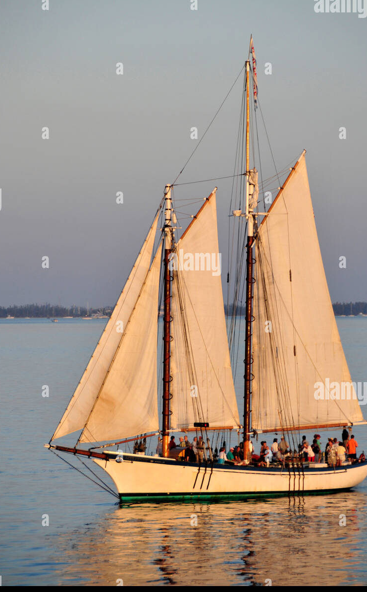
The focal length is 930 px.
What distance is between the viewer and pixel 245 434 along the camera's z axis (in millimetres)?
49828

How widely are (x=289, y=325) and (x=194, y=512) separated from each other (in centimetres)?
1253

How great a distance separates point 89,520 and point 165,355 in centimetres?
932

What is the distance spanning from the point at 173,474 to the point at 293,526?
21.7ft

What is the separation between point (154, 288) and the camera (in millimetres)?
48208

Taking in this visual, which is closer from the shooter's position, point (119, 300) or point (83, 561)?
point (83, 561)

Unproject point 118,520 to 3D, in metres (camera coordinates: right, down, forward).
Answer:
(-3.11, 10.73, 44.91)

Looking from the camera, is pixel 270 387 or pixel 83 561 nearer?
pixel 83 561

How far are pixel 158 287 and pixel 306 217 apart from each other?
10347 millimetres

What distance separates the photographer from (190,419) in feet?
162

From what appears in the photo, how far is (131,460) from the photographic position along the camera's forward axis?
45812mm

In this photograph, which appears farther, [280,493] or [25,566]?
[280,493]

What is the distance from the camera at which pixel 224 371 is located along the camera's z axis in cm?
5018

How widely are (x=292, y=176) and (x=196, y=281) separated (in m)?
8.44

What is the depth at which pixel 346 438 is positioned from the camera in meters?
52.5

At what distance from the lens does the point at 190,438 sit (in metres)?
75.6

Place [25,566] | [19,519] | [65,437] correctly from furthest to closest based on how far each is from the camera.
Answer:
1. [65,437]
2. [19,519]
3. [25,566]

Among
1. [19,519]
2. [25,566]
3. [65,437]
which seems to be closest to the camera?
[25,566]

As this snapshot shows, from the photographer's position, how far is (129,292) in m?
47.2

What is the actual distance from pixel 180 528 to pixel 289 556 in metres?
6.04

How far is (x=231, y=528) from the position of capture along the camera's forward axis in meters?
42.8

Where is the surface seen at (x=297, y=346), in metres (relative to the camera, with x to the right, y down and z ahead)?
(6.41, 2.84, 52.52)
